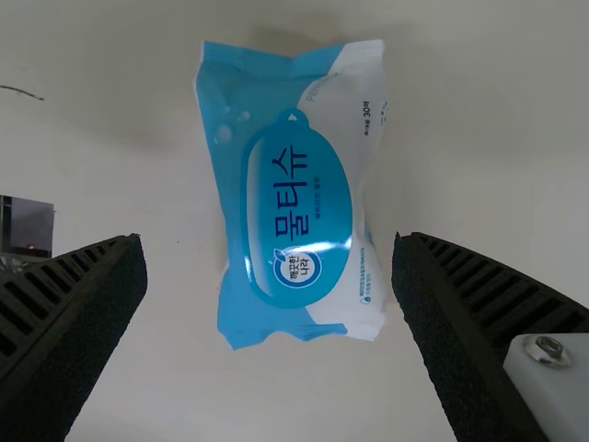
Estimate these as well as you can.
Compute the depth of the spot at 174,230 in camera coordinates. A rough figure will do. 8 inches.
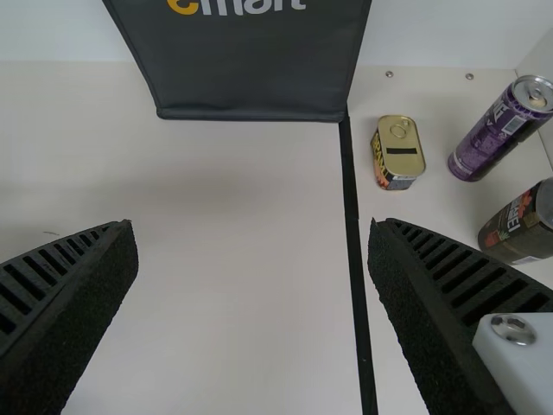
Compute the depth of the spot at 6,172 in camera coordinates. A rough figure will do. 19 inches.
